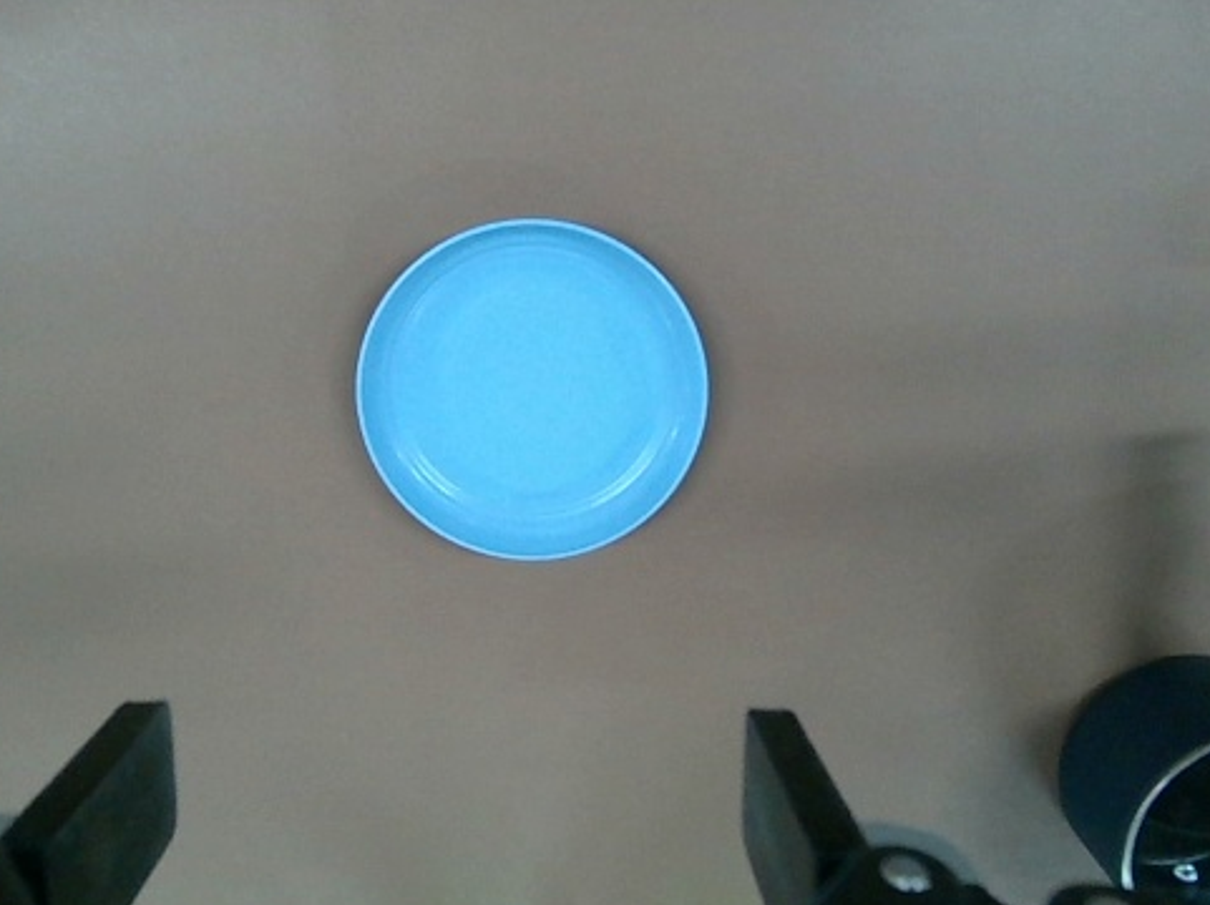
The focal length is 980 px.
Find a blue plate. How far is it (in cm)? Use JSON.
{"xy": [532, 388], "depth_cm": 56.9}
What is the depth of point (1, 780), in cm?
63.6
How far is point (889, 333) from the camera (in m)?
0.565
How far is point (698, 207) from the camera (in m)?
0.552
